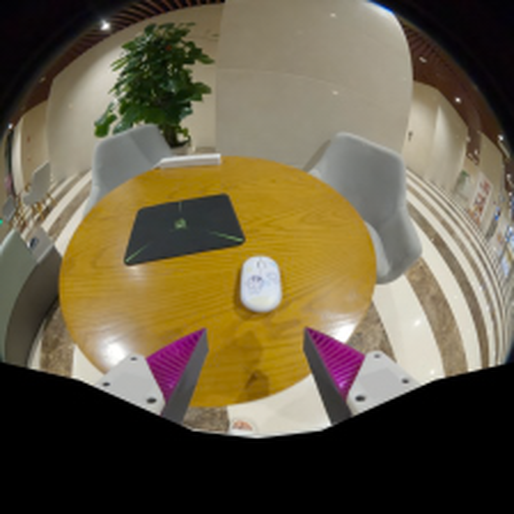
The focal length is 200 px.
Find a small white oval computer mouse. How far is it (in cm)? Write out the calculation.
Position in the image: (260, 287)
Opposite edges: (242, 284), (281, 284)
Apparent size = 281 - 242 = 39 px
Physical size: about 5.7 cm
Depth = focal length * physical size / apparent size = 200 * 5.7 / 39 = 29.2 cm
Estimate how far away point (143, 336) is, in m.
0.240
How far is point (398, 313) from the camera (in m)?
1.236
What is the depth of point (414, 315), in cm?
121.3
